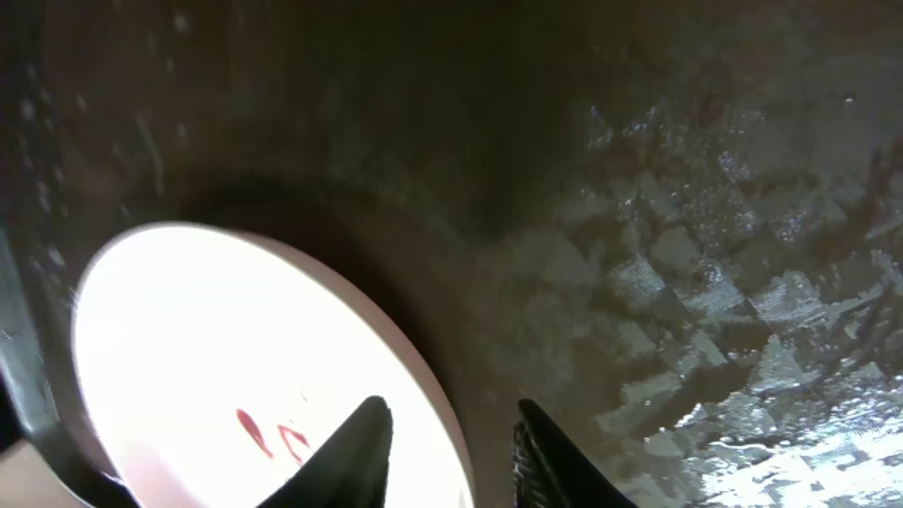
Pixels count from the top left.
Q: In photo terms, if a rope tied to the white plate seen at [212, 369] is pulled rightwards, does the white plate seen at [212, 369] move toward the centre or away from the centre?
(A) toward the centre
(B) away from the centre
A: (A) toward the centre
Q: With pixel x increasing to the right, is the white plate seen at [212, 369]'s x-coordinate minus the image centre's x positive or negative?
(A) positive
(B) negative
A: (B) negative
